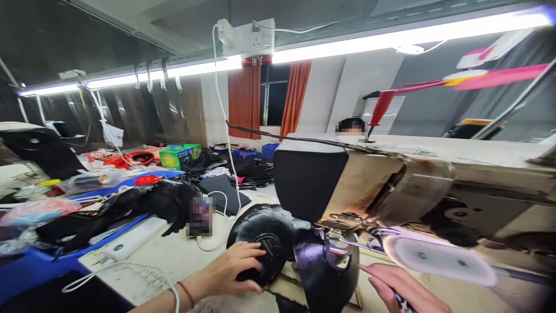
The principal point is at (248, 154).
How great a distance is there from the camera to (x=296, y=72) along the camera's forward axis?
2.644m

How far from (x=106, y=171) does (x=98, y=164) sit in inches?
16.20

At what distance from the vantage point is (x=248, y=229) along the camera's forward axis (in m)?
0.421

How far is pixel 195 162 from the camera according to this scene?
4.227ft

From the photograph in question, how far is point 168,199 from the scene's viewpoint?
512 millimetres

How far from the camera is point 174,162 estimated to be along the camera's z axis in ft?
3.875

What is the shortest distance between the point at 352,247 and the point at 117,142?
1701mm

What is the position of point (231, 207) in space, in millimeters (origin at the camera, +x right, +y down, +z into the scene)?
(-74, 299, 582)

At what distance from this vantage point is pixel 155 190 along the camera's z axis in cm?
51.6

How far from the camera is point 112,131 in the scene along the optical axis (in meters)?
1.161

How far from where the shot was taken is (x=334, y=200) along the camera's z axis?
16.7cm

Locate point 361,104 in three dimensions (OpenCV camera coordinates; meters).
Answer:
(2.239, -1.339, 2.713)

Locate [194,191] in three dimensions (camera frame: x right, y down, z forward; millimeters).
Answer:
(-236, 208, 582)

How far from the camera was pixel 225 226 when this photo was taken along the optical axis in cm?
49.1

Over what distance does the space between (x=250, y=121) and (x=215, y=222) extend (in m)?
3.205
